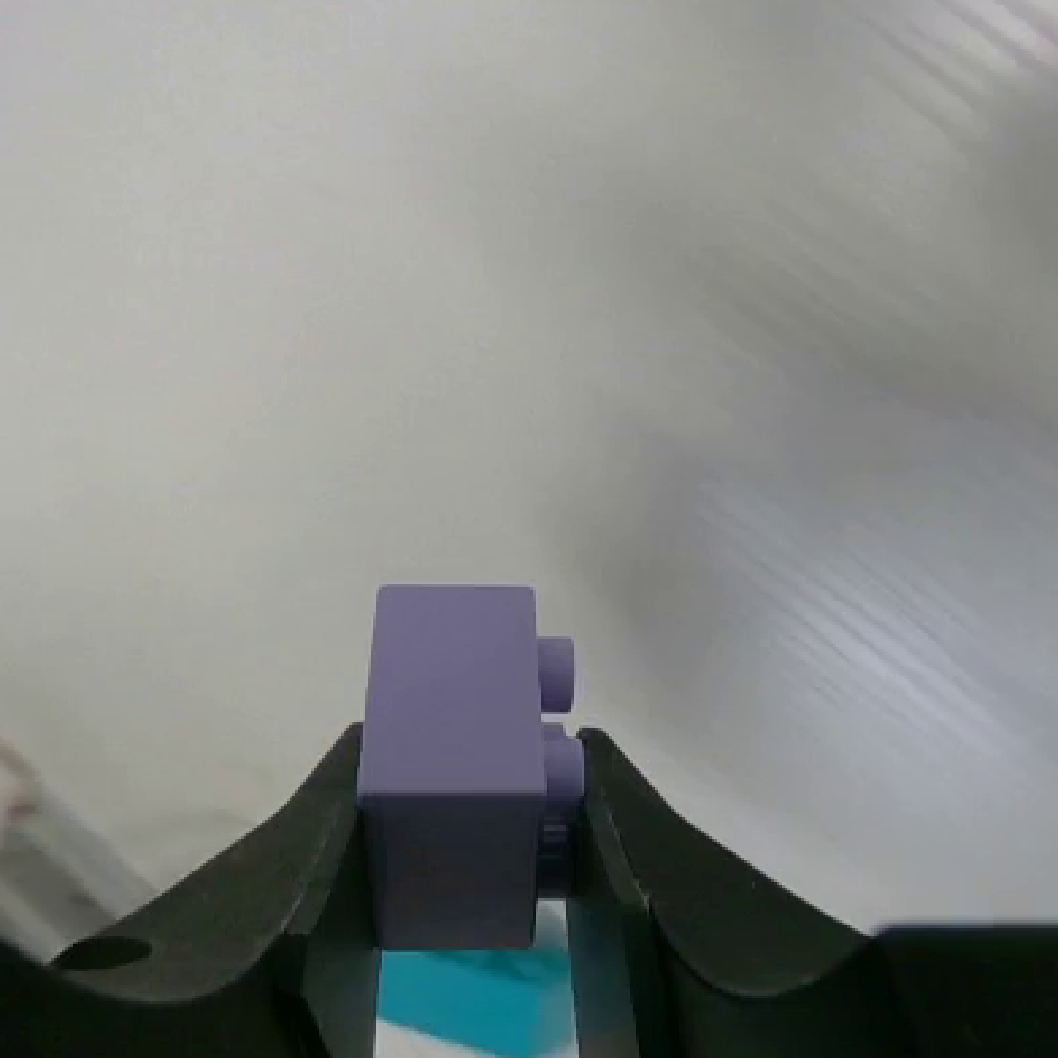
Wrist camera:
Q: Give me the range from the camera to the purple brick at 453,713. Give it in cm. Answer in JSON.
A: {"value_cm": 11.4}
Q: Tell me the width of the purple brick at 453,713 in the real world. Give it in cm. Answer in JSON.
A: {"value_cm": 2.4}
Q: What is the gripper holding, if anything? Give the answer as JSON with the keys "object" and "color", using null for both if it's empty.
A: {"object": "toy building brick", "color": "purple"}
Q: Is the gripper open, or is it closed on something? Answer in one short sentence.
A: The gripper is closed on an object.
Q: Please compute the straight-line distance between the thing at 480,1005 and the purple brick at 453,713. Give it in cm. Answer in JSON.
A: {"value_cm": 16.9}
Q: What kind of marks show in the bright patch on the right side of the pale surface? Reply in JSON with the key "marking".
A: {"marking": "blurry diagonal streaks"}
